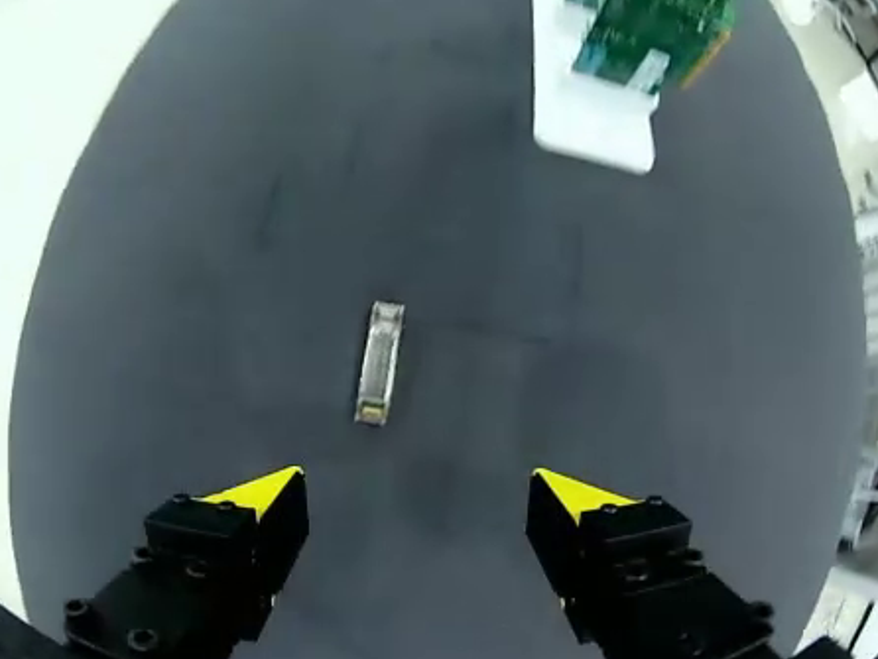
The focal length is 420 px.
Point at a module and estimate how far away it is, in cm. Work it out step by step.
Pixel: (378, 364)
Opposite edges: (369, 423), (389, 301)
Size in pixels = √((389 − 369)² + (423 − 301)²) = 124 px
Real size ≈ 5.9 cm
Depth = focal length × real size / size in pixels = 420 × 5.9 / 124 = 20.0 cm
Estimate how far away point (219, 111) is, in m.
0.219
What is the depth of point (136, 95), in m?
0.220
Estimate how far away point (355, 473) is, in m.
0.189
